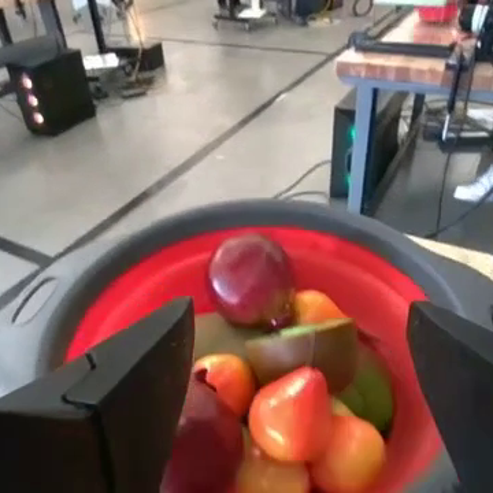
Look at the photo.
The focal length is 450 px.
[request] How far back from the lens is the dark red round fruit?
[reply] 21.3 cm
[request] Side of the dark red round fruit with respect to the end effector: left or right?
[reply] left
